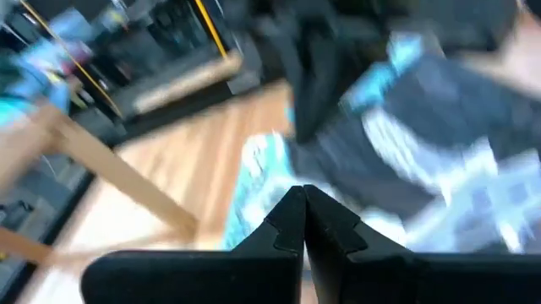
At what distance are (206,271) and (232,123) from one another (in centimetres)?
37.6

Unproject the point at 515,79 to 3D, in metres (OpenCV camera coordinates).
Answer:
(0.197, -0.061, 0.220)

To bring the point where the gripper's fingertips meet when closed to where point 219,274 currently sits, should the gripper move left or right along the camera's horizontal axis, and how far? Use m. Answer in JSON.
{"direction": "left", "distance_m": 0.017}

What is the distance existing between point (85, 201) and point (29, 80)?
3.084ft

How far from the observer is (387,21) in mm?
149

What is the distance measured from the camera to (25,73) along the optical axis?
104.6 cm

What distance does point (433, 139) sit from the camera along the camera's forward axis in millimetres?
204

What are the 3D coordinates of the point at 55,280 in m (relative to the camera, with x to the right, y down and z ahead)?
(-0.280, 0.162, 0.349)

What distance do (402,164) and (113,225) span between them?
0.366m

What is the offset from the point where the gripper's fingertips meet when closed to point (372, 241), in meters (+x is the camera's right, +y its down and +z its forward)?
(0.013, 0.001, -0.045)

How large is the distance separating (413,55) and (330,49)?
0.539ft

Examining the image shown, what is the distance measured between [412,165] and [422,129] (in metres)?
0.036

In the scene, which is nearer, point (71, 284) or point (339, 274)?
point (339, 274)

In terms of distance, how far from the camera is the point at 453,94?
0.726 ft

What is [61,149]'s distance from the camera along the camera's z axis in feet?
0.625

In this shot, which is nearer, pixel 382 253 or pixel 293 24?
pixel 382 253

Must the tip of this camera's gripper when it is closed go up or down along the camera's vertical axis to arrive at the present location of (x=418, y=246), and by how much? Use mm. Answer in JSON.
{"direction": "down", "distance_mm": 37}

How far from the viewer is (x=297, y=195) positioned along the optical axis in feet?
0.320

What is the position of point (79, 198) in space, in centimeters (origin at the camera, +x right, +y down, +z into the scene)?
(-31.8, 7.1, 44.4)

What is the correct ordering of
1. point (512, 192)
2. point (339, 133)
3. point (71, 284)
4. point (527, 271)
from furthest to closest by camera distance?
1. point (71, 284)
2. point (339, 133)
3. point (512, 192)
4. point (527, 271)

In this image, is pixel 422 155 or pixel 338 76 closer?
pixel 338 76

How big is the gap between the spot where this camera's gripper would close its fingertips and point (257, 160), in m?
0.195

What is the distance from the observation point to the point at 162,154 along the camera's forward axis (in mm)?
442

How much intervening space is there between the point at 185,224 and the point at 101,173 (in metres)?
0.094

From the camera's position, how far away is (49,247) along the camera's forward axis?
14.83 inches

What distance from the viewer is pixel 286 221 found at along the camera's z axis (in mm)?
76

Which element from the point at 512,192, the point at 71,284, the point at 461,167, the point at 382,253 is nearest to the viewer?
the point at 382,253
